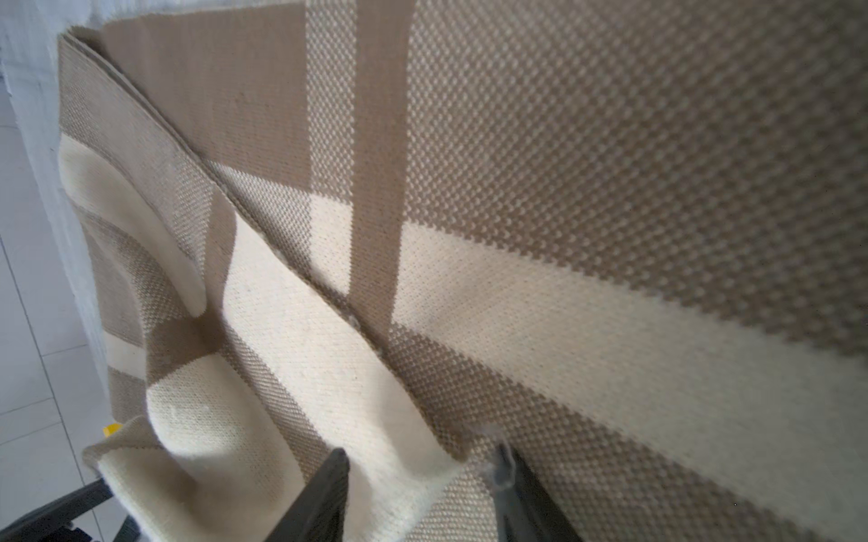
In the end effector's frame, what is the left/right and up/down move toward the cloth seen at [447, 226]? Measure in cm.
Move the gripper 0.5 centimetres to the right and 6.4 centimetres up.
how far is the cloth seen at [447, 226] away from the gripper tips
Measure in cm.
6.6 centimetres, roughly.
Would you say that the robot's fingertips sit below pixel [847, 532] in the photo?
No.
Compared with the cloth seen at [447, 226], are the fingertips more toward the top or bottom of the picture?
The fingertips are nearer the bottom of the picture than the cloth seen at [447, 226].
